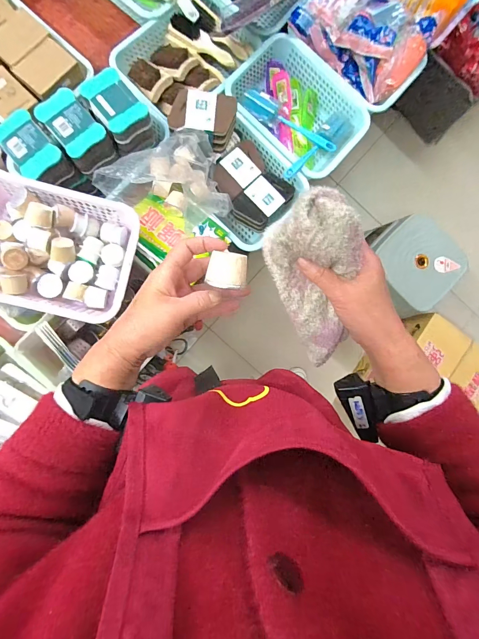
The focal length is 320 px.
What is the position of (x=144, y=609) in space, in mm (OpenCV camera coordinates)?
(-39, 120, 134)

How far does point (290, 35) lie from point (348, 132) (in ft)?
0.875

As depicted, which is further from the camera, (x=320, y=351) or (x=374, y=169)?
(x=374, y=169)

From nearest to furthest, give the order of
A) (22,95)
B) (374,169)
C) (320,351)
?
(320,351), (22,95), (374,169)

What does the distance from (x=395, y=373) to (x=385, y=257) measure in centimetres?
86.4

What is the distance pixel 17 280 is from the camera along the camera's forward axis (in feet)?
1.910

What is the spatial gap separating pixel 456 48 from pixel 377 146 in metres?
0.391

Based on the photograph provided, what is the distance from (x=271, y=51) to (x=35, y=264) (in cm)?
73.4

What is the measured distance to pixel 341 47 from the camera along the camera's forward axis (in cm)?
76.1

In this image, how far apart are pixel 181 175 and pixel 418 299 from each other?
883 mm

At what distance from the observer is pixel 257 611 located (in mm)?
136

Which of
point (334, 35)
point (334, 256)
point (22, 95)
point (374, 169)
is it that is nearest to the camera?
point (334, 256)

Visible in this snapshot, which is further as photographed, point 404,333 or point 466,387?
point 466,387

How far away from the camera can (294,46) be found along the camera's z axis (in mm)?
774

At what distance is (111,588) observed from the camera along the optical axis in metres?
0.140

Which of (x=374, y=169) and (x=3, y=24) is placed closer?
(x=3, y=24)

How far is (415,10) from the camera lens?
788 millimetres

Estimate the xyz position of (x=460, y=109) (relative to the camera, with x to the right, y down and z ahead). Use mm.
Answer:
(894, -850, 1311)

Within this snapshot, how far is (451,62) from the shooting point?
1.224 m

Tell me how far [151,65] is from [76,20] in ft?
0.933

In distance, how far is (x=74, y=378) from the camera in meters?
0.305

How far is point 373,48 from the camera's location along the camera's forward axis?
74.4cm

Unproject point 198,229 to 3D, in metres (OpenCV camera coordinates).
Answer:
(-0.087, -0.189, 0.684)
